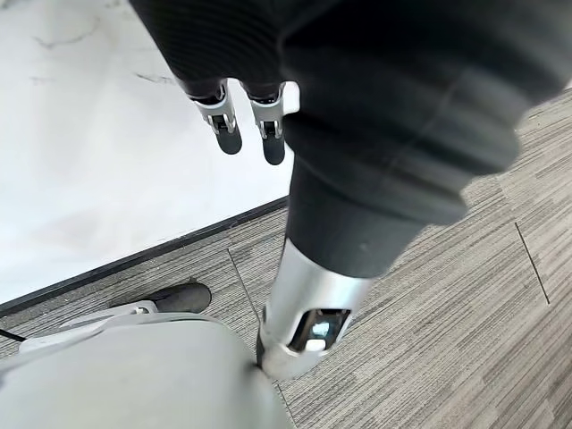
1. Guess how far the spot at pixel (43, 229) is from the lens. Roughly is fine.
270 millimetres
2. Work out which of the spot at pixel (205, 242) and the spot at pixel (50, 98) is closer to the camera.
the spot at pixel (50, 98)
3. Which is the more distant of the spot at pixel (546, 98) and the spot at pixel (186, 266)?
the spot at pixel (186, 266)
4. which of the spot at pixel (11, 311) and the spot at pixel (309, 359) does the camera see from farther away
the spot at pixel (11, 311)
